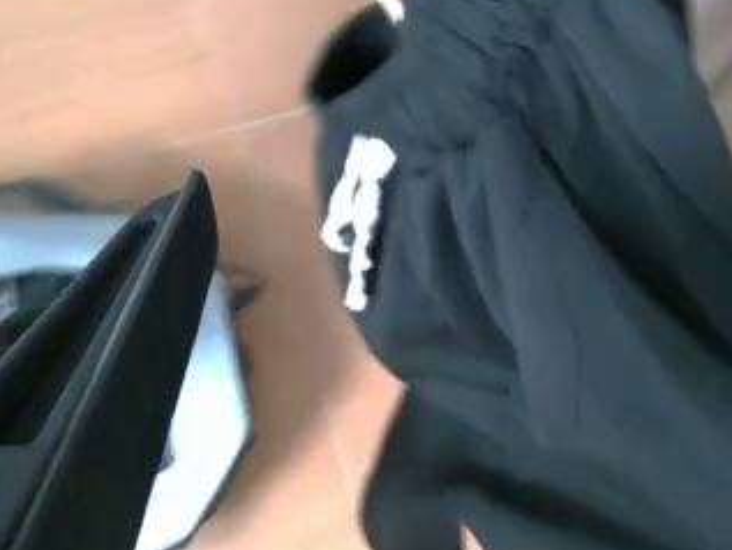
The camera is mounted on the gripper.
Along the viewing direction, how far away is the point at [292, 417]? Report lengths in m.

1.25

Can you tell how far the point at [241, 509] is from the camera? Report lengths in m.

1.21

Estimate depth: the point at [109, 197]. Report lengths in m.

1.25

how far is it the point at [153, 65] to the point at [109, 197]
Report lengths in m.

0.24

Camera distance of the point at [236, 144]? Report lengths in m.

1.30

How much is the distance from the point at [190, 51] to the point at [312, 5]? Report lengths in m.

0.24

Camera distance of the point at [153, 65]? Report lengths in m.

1.29

